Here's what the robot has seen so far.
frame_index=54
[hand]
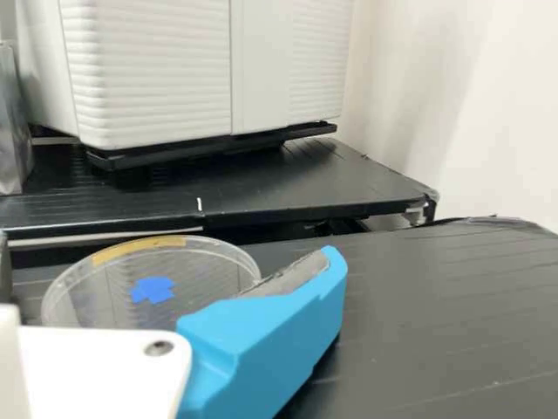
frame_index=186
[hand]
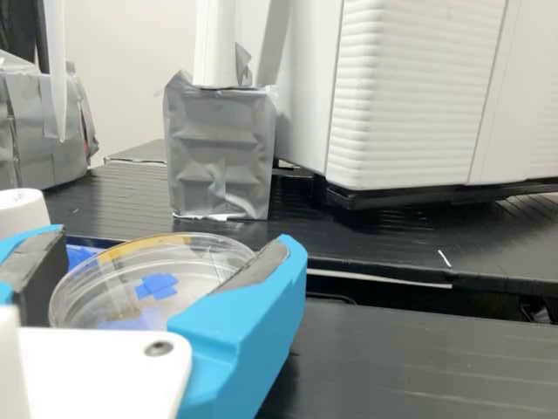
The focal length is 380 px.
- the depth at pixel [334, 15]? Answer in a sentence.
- In this image, the depth of pixel [334, 15] is roughly 29.7 cm.
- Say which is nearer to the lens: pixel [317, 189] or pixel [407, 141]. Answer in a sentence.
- Weighing pixel [317, 189] against pixel [407, 141] for camera distance, the nearer is pixel [407, 141].
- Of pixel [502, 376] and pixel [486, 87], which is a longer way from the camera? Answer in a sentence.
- Between pixel [502, 376] and pixel [486, 87], the one lying at greater depth is pixel [486, 87].
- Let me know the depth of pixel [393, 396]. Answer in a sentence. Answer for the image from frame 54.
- Looking through the camera, pixel [393, 396] is about 10.9 cm away.
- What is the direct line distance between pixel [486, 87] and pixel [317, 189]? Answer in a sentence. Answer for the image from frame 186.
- The straight-line distance between pixel [486, 87] and pixel [317, 189] is 17.1 cm.
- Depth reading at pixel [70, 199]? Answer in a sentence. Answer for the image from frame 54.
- The distance between the lens and pixel [70, 199] is 30.8 cm.
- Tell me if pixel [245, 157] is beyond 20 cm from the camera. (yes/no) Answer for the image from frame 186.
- yes
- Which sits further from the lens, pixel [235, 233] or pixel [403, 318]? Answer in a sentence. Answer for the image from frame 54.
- Of the two, pixel [403, 318] and pixel [235, 233], the farther is pixel [235, 233].
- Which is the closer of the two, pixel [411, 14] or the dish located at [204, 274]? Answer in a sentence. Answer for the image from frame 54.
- Looking at pixel [411, 14] and the dish located at [204, 274], the camera sits closer to the dish located at [204, 274].
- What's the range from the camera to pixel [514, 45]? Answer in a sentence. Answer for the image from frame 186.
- The estimated depth of pixel [514, 45] from the camera is 31.6 cm.
